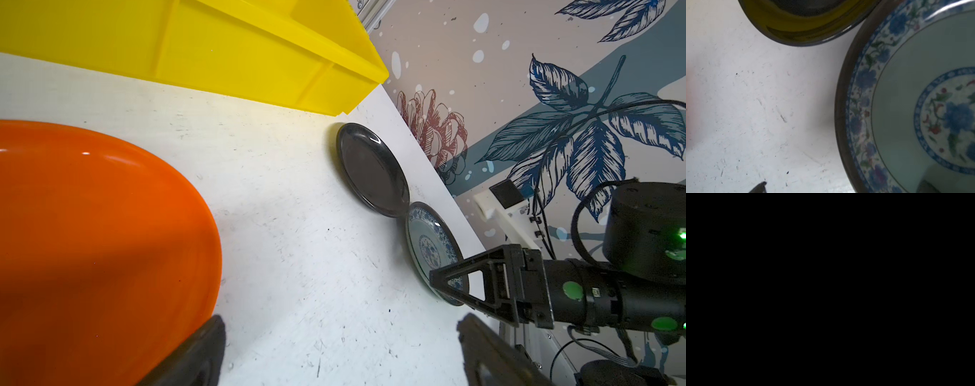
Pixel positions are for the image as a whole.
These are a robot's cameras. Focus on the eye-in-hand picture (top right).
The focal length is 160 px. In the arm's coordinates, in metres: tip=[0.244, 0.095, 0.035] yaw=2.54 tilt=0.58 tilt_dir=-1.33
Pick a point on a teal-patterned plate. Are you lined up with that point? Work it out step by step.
Teal-patterned plate: at (962, 120)
Spot straight below the gripper: (850, 184)
Error right in the image ≈ 0.059 m
Error up in the image ≈ 0.042 m
Image right, in the arm's axes = (cos(yaw), sin(yaw)) = (cos(2.54), sin(2.54)) = (-0.824, 0.566)
Image up, in the arm's axes = (-sin(yaw), cos(yaw)) = (-0.566, -0.824)
Move = error right × image right + error up × image up = 0.059 × (-0.824, 0.566) + 0.042 × (-0.566, -0.824) = (-0.072, -0.001) m
Goal = tip + move = (0.244, 0.095) + (-0.072, -0.001) = (0.172, 0.094) m
Distance to move = √((-0.072)² + (-0.001)²) = 0.072 m
Lined up (within 0.02 m)? 0.072 ≥ 0.02, so no
